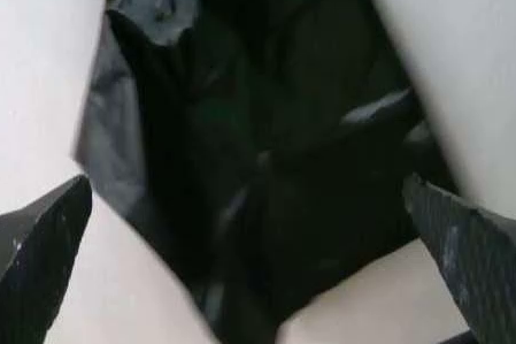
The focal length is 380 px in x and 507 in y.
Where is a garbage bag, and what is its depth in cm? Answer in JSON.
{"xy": [254, 132], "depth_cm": 35.1}
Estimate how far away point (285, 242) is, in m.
0.393
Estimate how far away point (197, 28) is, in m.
0.323
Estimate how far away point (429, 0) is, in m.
0.330
